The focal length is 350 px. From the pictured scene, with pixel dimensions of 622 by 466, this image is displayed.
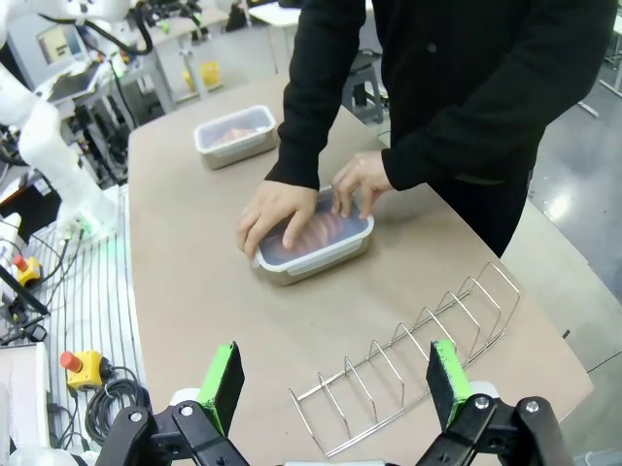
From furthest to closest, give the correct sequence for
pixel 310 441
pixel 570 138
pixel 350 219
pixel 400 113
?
1. pixel 570 138
2. pixel 400 113
3. pixel 350 219
4. pixel 310 441

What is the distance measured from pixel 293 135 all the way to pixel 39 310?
26.49 inches

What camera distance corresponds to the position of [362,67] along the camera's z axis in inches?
84.09

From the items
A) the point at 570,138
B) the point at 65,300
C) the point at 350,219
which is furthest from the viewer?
the point at 570,138

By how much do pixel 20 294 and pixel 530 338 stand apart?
0.953 m

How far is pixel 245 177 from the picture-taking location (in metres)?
0.755

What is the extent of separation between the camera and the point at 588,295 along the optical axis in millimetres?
1300

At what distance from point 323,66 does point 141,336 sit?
1.786ft

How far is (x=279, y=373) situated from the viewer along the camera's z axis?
0.470 metres

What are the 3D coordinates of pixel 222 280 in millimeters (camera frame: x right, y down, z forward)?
(-153, 64, 588)

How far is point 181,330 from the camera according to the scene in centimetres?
53.5

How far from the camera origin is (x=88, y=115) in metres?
1.957

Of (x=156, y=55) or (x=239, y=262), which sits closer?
(x=239, y=262)

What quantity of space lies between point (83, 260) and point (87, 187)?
0.211 m

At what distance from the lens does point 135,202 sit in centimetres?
76.9

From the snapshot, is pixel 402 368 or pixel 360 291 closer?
pixel 402 368

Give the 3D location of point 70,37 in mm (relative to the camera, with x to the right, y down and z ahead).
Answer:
(-2148, -1832, 2215)

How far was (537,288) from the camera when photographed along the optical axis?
4.545ft

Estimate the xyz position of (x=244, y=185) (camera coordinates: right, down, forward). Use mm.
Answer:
(-143, -121, 736)

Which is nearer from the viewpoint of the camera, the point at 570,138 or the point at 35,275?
the point at 35,275

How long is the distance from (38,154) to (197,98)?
103.11 inches

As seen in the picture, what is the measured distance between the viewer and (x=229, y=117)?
819 mm

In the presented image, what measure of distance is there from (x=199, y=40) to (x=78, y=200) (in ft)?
16.251
